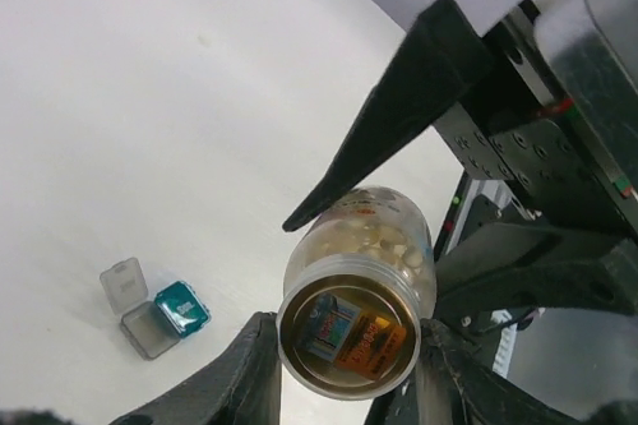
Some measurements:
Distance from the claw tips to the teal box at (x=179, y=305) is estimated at 264 mm.
